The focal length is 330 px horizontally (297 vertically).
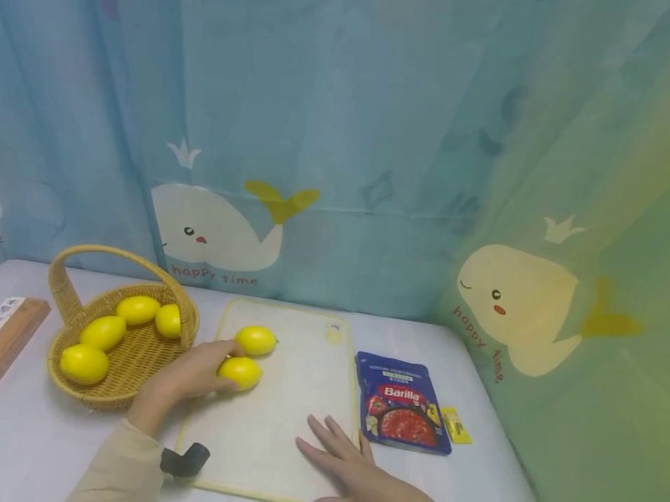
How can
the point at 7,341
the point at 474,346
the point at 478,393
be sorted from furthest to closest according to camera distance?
the point at 474,346, the point at 478,393, the point at 7,341

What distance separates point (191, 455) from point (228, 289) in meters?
0.377

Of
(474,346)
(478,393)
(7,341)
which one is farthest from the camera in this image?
(474,346)

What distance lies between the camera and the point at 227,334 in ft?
1.960

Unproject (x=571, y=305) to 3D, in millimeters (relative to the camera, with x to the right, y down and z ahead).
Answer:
(343, 90, 564)

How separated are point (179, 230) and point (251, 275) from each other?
17.4 cm

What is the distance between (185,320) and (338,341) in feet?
1.066

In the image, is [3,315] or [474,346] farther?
[474,346]

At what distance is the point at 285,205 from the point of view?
520 mm

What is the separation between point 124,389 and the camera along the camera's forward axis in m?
0.464

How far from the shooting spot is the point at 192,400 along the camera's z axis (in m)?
0.489

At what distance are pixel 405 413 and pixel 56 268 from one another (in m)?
0.578

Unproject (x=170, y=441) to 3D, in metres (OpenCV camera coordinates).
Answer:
(-0.228, 0.295, 0.428)

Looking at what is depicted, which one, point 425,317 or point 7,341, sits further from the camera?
point 425,317

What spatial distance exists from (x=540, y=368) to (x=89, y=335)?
71.8cm

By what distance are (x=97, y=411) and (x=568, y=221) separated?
29.29 inches

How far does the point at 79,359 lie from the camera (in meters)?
0.423

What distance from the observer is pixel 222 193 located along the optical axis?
49.8 centimetres

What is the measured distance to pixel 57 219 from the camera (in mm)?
574

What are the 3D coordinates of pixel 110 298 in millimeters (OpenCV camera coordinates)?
(-401, 95, 535)

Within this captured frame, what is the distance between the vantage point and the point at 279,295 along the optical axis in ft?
2.377

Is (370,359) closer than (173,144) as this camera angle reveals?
No

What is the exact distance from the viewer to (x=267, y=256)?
2.015 feet
